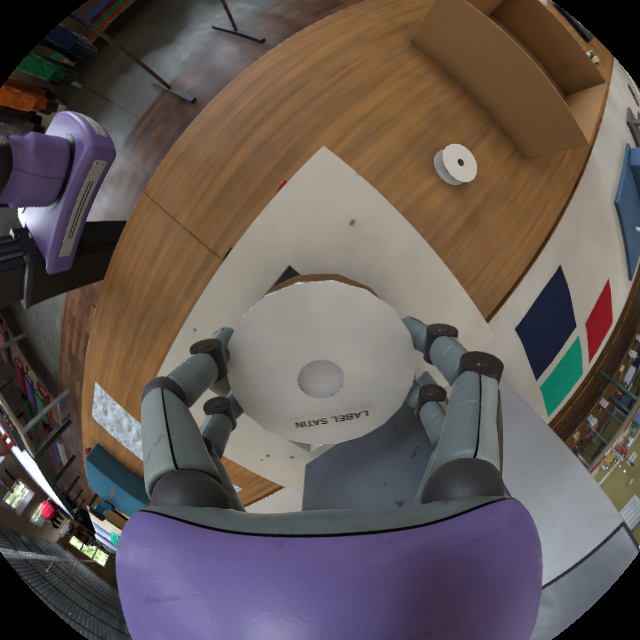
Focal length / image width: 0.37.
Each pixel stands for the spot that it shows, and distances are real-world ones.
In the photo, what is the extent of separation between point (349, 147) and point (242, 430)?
38.0cm

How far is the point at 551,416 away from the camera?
47.6cm

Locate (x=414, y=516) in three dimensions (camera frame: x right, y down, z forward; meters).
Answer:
(0.015, 0.032, 0.027)

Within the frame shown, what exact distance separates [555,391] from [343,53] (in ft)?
3.122

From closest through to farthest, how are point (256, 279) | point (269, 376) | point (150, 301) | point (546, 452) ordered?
point (269, 376), point (256, 279), point (546, 452), point (150, 301)

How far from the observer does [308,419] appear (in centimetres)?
12.6

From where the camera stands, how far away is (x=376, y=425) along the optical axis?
0.129 meters

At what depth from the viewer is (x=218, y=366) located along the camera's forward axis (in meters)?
0.101

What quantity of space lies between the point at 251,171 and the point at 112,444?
87.5cm

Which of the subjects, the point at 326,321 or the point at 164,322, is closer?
the point at 326,321

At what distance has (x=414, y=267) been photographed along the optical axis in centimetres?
16.6

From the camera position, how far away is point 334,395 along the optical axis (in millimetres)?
121

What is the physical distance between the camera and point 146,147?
89.4 cm

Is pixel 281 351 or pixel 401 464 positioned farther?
pixel 401 464

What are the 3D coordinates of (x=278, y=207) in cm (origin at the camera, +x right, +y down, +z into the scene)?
(-2.9, -7.8, 15.1)

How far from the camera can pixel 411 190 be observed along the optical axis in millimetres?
292

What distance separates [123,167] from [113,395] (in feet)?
4.779

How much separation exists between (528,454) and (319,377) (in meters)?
0.378

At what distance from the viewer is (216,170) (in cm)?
27.9

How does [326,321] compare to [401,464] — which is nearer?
[326,321]

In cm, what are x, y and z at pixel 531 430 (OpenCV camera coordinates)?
(33.7, 17.6, 24.3)

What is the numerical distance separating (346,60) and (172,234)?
1.316 feet

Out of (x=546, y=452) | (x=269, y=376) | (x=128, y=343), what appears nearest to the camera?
(x=269, y=376)
